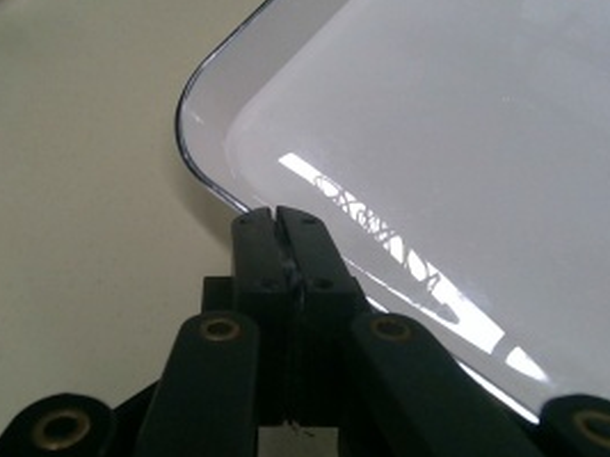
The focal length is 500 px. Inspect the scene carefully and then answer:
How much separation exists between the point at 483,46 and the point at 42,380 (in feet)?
0.50

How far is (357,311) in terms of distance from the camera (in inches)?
3.04

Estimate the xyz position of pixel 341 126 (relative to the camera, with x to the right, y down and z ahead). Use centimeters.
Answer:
(1.0, -2.9, 14.3)

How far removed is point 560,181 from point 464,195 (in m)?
0.02

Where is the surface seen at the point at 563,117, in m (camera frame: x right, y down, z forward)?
(0.063, -0.028, 0.133)

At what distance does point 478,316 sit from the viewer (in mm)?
112

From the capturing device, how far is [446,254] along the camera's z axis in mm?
122

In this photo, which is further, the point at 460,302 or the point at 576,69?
the point at 576,69

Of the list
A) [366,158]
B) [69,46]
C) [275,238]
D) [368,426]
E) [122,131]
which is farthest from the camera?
[69,46]

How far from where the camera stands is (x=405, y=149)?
0.449ft

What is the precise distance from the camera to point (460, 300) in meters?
0.11

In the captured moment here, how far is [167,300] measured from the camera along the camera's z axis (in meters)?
0.13

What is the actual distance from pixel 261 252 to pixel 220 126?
68 millimetres

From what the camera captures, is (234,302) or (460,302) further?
(460,302)

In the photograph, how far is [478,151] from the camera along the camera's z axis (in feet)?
0.44

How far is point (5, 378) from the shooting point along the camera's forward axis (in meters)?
0.12

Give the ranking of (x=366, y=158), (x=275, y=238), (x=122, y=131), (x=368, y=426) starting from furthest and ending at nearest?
(x=122, y=131) > (x=366, y=158) > (x=275, y=238) > (x=368, y=426)

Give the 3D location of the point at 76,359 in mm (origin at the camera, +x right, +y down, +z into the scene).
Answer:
(-61, 35, 125)

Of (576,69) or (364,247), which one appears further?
(576,69)

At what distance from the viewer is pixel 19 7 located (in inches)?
7.84

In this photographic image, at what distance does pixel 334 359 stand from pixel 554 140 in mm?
88

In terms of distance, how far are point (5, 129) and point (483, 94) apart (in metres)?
0.16

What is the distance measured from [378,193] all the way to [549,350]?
0.05 m
